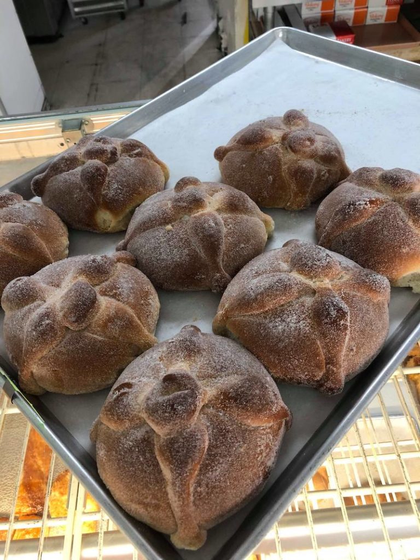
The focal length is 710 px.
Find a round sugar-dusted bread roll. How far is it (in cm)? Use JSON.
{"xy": [188, 435], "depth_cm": 44.4}
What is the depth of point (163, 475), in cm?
44.5
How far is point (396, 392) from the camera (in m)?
0.569
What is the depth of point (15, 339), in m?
0.514
